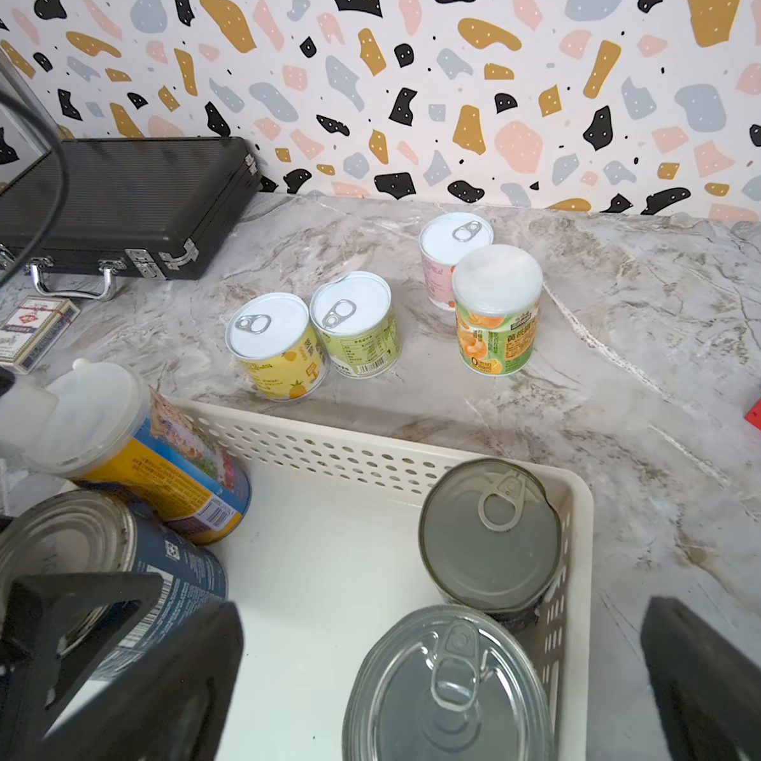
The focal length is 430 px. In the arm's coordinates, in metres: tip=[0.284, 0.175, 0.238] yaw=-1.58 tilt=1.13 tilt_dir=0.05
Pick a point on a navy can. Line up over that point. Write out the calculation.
Navy can: at (60, 558)
Where the gripper would land: (477, 678)
Gap right in the picture ≈ -0.223 m
Gap up in the picture ≈ 0.049 m
Picture right, in the arm's axes = (cos(yaw), sin(yaw)) = (cos(-1.58), sin(-1.58)) = (-0.009, -1.000)
Picture up, in the arm's axes = (-sin(yaw), cos(yaw)) = (1.000, -0.009)
Move = gap right × picture right + gap up × picture up = -0.223 × (-0.009, -1.000) + 0.049 × (1.000, -0.009) = (0.051, 0.223) m
New position = tip + move = (0.284, 0.175) + (0.051, 0.223) = (0.335, 0.398) m
Distance to move = √(0.051² + 0.223²) = 0.229 m
Lined up already (within 0.02 m)? 0.229 ≥ 0.02, so no
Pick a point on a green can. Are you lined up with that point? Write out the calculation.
Green can: at (355, 322)
Where the gripper would land: (477, 678)
Gap right in the picture ≈ -0.101 m
Gap up in the picture ≈ 0.249 m
Picture right, in the arm's axes = (cos(yaw), sin(yaw)) = (cos(-1.58), sin(-1.58)) = (-0.009, -1.000)
Picture up, in the arm's axes = (-sin(yaw), cos(yaw)) = (1.000, -0.009)
Move = gap right × picture right + gap up × picture up = -0.101 × (-0.009, -1.000) + 0.249 × (1.000, -0.009) = (0.250, 0.099) m
New position = tip + move = (0.284, 0.175) + (0.250, 0.099) = (0.534, 0.274) m
Distance to move = √(0.250² + 0.099²) = 0.269 m
Lined up (within 0.02 m)? 0.269 ≥ 0.02, so no
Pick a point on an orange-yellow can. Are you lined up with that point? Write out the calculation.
Orange-yellow can: at (159, 459)
Where the gripper would land: (477, 678)
Gap right in the picture ≈ -0.190 m
Gap up in the picture ≈ 0.103 m
Picture right, in the arm's axes = (cos(yaw), sin(yaw)) = (cos(-1.58), sin(-1.58)) = (-0.009, -1.000)
Picture up, in the arm's axes = (-sin(yaw), cos(yaw)) = (1.000, -0.009)
Move = gap right × picture right + gap up × picture up = -0.190 × (-0.009, -1.000) + 0.103 × (1.000, -0.009) = (0.105, 0.189) m
New position = tip + move = (0.284, 0.175) + (0.105, 0.189) = (0.389, 0.364) m
Distance to move = √(0.105² + 0.189²) = 0.216 m
Lined up (within 0.02 m)? 0.216 ≥ 0.02, so no
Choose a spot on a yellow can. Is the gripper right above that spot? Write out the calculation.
Yellow can: at (272, 341)
Where the gripper would land: (477, 678)
Gap right in the picture ≈ -0.173 m
Gap up in the picture ≈ 0.231 m
Picture right, in the arm's axes = (cos(yaw), sin(yaw)) = (cos(-1.58), sin(-1.58)) = (-0.009, -1.000)
Picture up, in the arm's axes = (-sin(yaw), cos(yaw)) = (1.000, -0.009)
Move = gap right × picture right + gap up × picture up = -0.173 × (-0.009, -1.000) + 0.231 × (1.000, -0.009) = (0.233, 0.171) m
New position = tip + move = (0.284, 0.175) + (0.233, 0.171) = (0.517, 0.346) m
Distance to move = √(0.233² + 0.171²) = 0.289 m
Lined up (within 0.02 m)? 0.289 ≥ 0.02, so no
